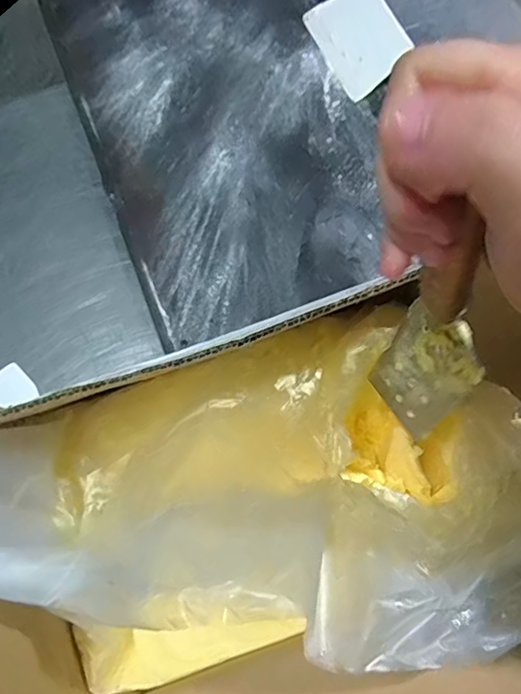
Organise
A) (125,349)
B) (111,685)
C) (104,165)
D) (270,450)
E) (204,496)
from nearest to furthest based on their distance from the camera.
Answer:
1. (204,496)
2. (270,450)
3. (111,685)
4. (125,349)
5. (104,165)

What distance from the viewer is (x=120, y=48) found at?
75.4 cm

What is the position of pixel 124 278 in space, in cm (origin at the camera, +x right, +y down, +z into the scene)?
(-16.0, -7.5, 64.6)

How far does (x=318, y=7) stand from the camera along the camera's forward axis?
737 mm

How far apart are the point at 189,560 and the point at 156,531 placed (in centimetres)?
3.5

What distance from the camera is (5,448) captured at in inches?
14.72

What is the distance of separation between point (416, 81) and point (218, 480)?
23.4 cm

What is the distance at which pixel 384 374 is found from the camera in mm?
413

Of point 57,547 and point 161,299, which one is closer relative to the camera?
point 57,547

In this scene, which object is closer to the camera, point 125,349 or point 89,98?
point 125,349

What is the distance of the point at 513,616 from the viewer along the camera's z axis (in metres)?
0.28

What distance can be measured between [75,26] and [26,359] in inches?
17.49

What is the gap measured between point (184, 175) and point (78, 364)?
10.80 inches

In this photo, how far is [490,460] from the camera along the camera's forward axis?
0.35 metres

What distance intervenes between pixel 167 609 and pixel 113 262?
495 mm

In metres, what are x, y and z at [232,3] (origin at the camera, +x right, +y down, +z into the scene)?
(-0.032, -0.443, 0.761)

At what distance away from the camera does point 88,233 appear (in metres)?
0.67

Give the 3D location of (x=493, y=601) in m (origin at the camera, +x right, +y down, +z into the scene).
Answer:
(0.144, 0.157, 0.281)

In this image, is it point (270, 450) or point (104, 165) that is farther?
point (104, 165)

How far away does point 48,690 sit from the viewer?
0.33 meters

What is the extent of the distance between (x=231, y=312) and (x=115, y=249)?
164 millimetres

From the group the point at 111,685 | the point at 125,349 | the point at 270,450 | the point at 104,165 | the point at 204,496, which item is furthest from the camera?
the point at 104,165

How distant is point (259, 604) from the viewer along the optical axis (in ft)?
0.76
